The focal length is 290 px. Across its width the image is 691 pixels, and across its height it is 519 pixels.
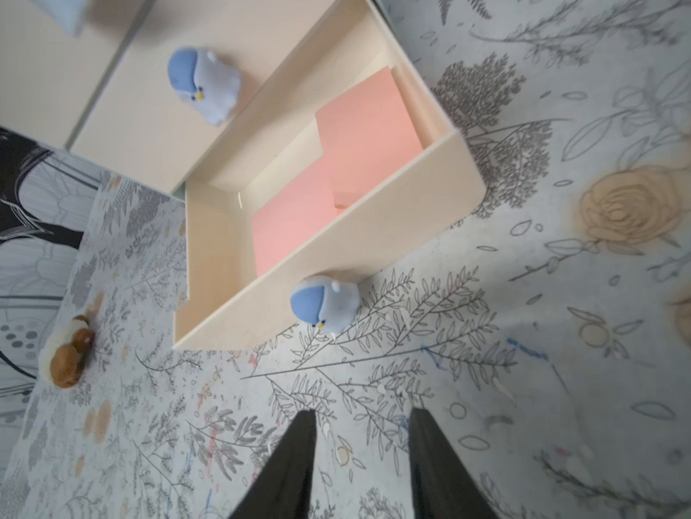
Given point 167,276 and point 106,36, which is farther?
point 167,276

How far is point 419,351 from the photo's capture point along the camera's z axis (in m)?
0.13

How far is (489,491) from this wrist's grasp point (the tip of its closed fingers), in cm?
5.4

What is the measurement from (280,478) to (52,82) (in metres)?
0.19

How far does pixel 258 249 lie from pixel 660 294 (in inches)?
7.74

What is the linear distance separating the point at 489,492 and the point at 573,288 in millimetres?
75

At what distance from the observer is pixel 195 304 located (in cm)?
18.0

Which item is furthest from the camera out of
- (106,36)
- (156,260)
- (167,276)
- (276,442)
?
(156,260)

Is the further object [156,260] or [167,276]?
[156,260]

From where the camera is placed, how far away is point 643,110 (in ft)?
0.33

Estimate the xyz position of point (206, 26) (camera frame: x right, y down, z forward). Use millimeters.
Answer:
(-63, -100, 137)

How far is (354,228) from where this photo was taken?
0.386 feet

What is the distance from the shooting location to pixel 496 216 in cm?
12.4

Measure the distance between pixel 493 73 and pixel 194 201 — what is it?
0.670ft

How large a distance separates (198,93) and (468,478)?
16.9 centimetres

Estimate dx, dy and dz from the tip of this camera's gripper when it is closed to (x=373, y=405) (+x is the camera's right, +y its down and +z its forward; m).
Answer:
(0.007, 0.014, 0.043)

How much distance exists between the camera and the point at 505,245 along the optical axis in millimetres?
119

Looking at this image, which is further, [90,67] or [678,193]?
[90,67]

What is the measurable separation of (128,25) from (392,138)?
0.12m

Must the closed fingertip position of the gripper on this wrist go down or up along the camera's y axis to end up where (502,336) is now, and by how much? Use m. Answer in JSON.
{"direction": "up", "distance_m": 0.022}

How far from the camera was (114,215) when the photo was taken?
1.655 ft

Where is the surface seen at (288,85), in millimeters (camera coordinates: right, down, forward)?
(-36, -104, 189)

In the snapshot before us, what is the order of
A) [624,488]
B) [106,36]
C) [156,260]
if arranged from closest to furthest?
[624,488]
[106,36]
[156,260]

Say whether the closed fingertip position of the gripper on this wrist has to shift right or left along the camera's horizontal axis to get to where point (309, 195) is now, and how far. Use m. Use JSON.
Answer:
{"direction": "left", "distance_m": 0.028}

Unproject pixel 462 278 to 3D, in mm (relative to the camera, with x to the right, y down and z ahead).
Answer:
(53, 8, 127)

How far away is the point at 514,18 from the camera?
0.14m

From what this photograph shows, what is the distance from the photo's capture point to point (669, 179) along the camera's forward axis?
92 mm
